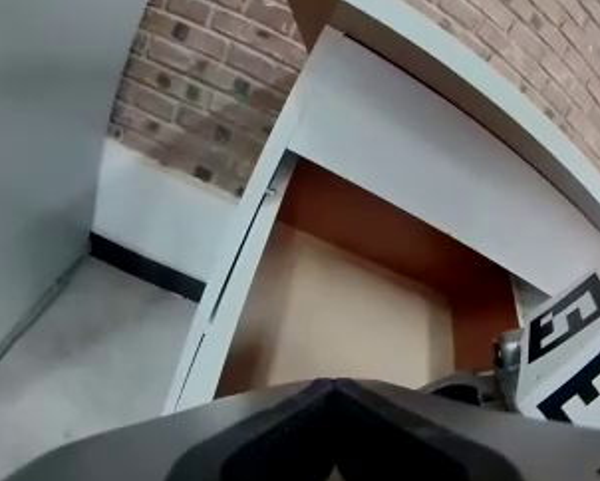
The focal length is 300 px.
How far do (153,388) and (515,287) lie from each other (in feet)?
2.427

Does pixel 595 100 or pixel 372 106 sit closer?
pixel 372 106

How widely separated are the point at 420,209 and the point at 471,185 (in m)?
0.041

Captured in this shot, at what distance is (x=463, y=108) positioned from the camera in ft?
0.522

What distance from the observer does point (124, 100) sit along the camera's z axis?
0.666 metres

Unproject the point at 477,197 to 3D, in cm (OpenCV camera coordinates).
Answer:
(12.9, -3.1, 19.5)

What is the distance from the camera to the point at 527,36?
21.20 inches

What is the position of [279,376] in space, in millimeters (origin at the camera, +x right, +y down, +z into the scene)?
(-20, 123, 258)

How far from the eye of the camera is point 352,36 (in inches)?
5.96

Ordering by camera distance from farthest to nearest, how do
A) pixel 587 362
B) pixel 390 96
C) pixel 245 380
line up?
pixel 245 380, pixel 390 96, pixel 587 362

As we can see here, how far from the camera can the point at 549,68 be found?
0.567 metres

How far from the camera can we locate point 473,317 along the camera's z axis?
33.5cm

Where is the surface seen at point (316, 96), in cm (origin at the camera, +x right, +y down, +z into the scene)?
(0.9, -8.9, 17.3)

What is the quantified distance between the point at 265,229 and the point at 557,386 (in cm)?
19.3

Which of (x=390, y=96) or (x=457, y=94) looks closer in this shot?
(x=457, y=94)

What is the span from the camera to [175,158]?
0.737 m

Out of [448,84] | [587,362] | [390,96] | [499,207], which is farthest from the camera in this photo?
[499,207]

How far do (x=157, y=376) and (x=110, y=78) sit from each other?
0.681 metres

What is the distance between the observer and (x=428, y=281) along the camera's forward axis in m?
0.369

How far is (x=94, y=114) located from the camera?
56.2 centimetres

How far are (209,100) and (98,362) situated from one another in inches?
26.09

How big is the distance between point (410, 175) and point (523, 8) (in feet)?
2.519

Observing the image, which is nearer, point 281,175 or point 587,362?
point 587,362
